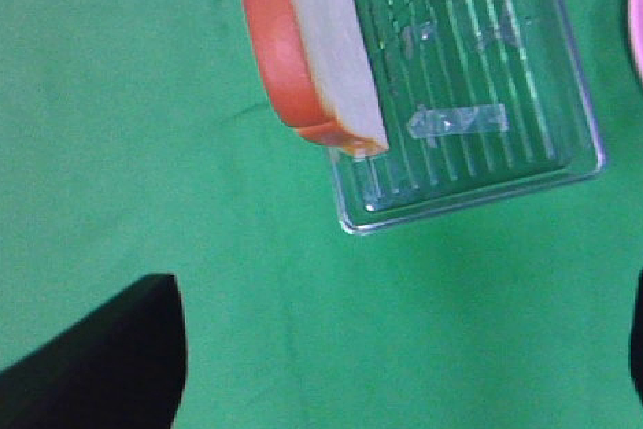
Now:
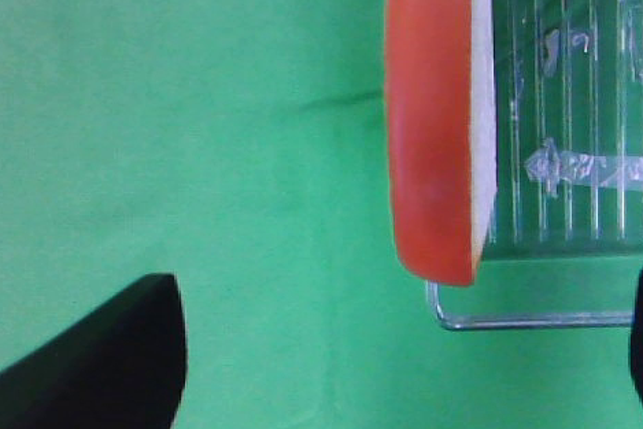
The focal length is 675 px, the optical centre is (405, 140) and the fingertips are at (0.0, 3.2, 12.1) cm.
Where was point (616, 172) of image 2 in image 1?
[474, 118]
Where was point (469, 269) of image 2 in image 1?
[323, 112]
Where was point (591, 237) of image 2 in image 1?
[469, 175]
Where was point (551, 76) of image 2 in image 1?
[412, 60]
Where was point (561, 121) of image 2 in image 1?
[427, 91]
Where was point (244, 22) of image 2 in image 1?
[184, 62]
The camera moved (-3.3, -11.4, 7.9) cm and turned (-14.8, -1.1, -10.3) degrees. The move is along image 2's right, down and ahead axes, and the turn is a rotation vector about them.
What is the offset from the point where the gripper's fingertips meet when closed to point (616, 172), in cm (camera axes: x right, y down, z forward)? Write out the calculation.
In image 1: (474, 118)
Lens distortion: small
Corrected for the turn = (474, 118) rotated by (14.8, 1.1, 10.3) degrees = (509, -47)
Parallax in y = -47 - 172 = -219 px
Pixels from centre = -47 - 140 = -187 px
Depth = (focal length * move down - pixels from centre * move ahead) / parallax = (675 * (-11.4) - (-187) * 7.9) / (-219) = (-7695 - (-1477.3)) / (-219) = -6217.7 / (-219) = 28.4 cm
Right of the camera = (x - centre x) * depth / focal length = (616 - 405) * 28.4 / 675 = 8.9 cm
Down from the camera = (y - centre y) * depth / focal length = (172 - 140) * 28.4 / 675 = 1.3 cm
Offset = (right, down, depth) - fingertips = (8.9, 1.3, 28.4) - (0.0, 3.2, 12.1) = (8.9, -1.9, 16.3) cm
Is that point where the fingertips would close? no
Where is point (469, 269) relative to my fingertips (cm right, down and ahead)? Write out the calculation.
In image 1: (323, 112)
Lens distortion: small
Corrected for the turn = (323, 112) rotated by (14.8, 1.1, 10.3) degrees = (355, -81)
Parallax in y = -81 - 269 = -350 px
Pixels from centre = -81 - 140 = -221 px
Depth = (focal length * move down - pixels from centre * move ahead) / parallax = (675 * (-11.4) - (-221) * 7.9) / (-350) = (-7695 - (-1745.9)) / (-350) = -5949.1 / (-350) = 17.0 cm
Right of the camera = (x - centre x) * depth / focal length = (469 - 405) * 17.0 / 675 = 1.6 cm
Down from the camera = (y - centre y) * depth / focal length = (269 - 140) * 17.0 / 675 = 3.2 cm
Offset = (right, down, depth) - fingertips = (1.6, 3.2, 17.0) - (0.0, 3.2, 12.1) = (1.6, 0.0, 4.9) cm
Is that point where the fingertips would close? no
